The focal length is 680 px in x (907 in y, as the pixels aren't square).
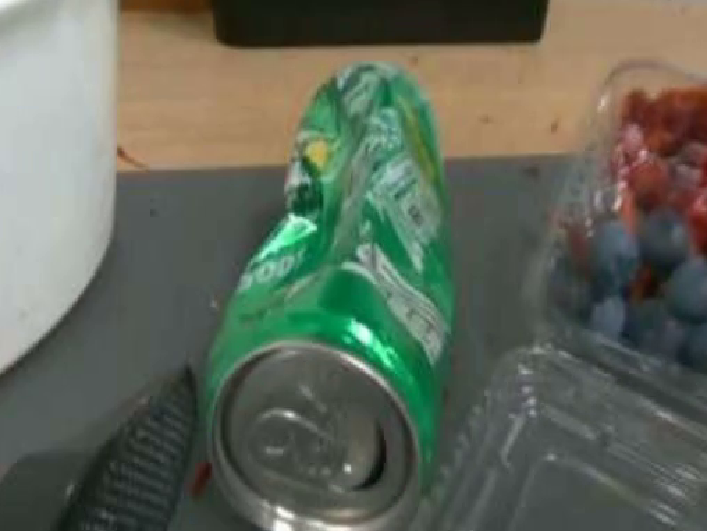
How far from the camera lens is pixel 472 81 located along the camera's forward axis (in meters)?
0.423

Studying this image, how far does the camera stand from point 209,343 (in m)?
0.239

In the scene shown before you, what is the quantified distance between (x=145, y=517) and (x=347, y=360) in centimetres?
6.2

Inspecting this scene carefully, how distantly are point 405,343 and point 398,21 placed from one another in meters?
0.312

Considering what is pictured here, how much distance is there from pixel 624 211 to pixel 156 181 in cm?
20.2

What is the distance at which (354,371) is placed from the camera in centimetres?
15.4

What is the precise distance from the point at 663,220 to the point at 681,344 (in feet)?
0.123

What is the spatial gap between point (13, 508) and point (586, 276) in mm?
200

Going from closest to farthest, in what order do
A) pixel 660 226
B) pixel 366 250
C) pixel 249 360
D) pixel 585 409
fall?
pixel 249 360
pixel 366 250
pixel 585 409
pixel 660 226

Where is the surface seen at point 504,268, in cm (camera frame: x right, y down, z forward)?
(6.2, 0.1, 27.3)

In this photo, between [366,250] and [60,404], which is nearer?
[366,250]

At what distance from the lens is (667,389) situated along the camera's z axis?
20.9 cm

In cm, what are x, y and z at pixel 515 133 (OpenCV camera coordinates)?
(9.1, -5.5, 37.4)

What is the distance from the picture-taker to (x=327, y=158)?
0.236 meters

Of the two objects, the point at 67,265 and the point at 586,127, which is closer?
the point at 67,265

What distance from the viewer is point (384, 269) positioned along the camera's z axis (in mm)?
179

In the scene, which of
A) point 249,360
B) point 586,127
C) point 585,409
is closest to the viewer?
point 249,360

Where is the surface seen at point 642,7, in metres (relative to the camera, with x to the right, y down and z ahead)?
(0.243, -0.162, 0.555)

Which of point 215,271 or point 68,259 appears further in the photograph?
point 215,271

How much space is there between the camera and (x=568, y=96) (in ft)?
1.354

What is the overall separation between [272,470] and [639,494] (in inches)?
4.23

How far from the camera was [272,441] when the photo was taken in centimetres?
16.3

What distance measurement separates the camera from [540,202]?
0.310m
